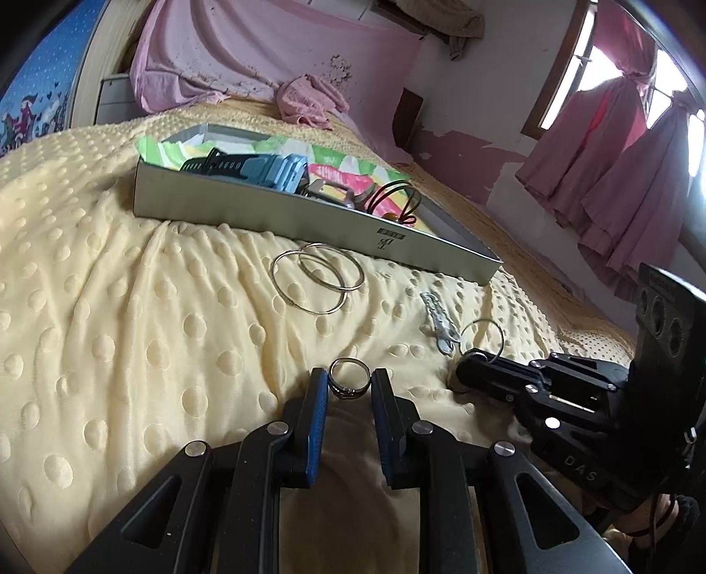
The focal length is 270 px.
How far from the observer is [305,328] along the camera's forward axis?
0.126 m

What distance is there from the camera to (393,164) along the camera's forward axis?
132.1 centimetres

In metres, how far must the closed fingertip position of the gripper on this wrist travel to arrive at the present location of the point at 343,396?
0.017

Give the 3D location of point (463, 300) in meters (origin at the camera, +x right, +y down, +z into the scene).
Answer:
(0.097, -0.007, 0.217)

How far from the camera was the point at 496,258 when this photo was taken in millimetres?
277

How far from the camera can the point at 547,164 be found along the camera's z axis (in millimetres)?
784

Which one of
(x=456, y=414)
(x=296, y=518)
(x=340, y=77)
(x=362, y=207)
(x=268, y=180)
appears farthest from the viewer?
(x=340, y=77)

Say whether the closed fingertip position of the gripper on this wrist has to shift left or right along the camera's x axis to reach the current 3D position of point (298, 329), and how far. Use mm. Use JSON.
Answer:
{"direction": "left", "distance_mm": 23}

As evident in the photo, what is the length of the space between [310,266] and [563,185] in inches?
44.93

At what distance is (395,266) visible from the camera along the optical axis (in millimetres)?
209

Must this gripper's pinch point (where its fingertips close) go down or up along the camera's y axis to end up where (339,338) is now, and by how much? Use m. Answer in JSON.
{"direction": "up", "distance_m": 0.020}

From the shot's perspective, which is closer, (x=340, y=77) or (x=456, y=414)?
(x=456, y=414)

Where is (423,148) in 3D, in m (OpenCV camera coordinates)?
(0.503, -1.068, 1.550)

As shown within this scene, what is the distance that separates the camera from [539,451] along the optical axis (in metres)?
0.086

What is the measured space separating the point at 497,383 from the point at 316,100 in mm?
1297

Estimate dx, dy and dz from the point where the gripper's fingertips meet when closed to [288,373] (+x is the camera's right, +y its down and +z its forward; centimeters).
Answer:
(-2.4, -0.8, -2.3)

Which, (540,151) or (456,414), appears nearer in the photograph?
(456,414)

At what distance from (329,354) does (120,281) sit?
0.340 ft

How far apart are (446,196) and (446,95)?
3.097ft

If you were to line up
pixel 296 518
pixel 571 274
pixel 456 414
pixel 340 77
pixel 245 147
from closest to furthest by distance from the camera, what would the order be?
pixel 296 518, pixel 456 414, pixel 245 147, pixel 571 274, pixel 340 77

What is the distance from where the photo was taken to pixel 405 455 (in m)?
0.071

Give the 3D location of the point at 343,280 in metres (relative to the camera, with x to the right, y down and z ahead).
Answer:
(-0.003, -0.016, 0.163)

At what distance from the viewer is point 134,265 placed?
0.321ft

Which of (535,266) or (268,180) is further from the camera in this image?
(535,266)

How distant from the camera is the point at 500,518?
0.044 m

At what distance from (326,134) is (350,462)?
101.0 cm

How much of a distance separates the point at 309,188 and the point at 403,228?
74 millimetres
